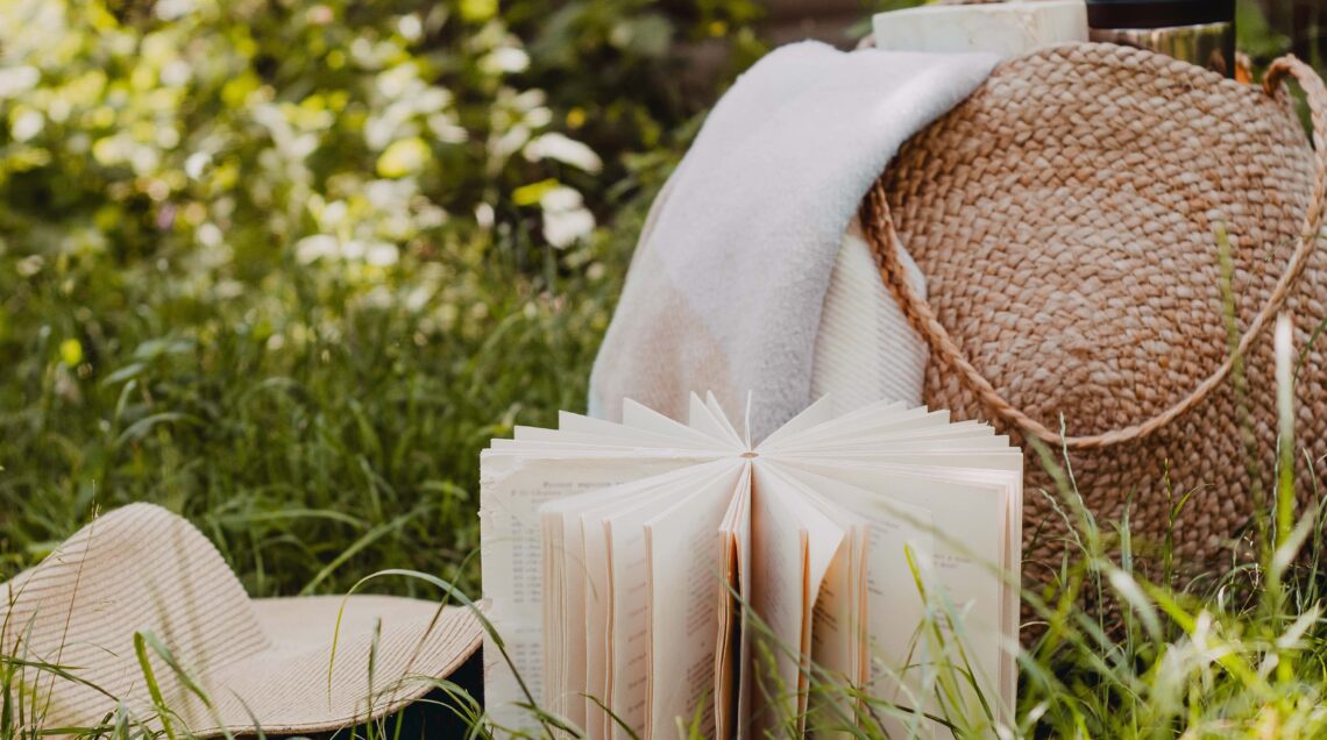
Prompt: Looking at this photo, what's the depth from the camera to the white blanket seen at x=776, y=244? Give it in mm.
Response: 1466

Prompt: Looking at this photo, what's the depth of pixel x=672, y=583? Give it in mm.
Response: 1193

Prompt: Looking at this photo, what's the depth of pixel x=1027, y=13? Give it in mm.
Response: 1527

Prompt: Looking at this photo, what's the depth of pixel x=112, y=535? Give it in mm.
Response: 1442

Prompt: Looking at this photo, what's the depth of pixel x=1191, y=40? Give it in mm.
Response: 1505

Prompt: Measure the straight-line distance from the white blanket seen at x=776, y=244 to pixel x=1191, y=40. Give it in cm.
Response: 36.4

